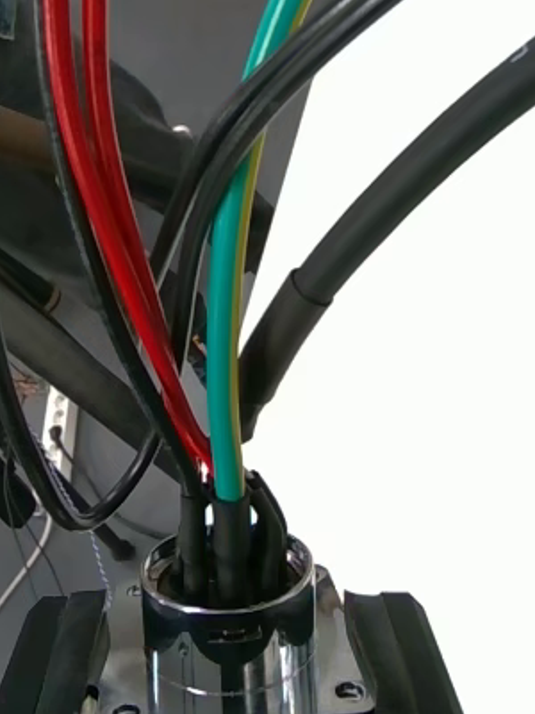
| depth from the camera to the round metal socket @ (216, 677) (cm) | 9 |
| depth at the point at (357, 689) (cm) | 9 |
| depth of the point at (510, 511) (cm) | 39 |
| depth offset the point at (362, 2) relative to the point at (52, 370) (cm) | -50 |
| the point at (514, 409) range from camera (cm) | 42 |
